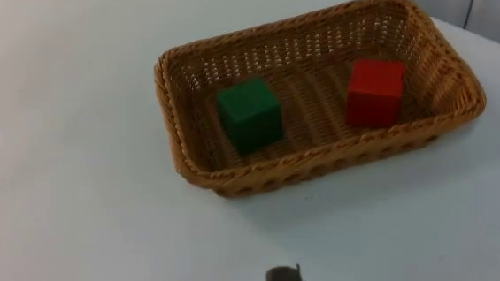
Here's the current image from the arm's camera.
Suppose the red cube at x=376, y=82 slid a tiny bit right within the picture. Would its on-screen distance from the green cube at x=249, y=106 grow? yes
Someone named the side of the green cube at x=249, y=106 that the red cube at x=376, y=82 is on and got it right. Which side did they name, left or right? right
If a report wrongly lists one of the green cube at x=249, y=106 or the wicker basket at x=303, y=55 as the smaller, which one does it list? the wicker basket
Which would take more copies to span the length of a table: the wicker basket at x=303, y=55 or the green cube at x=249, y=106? the green cube
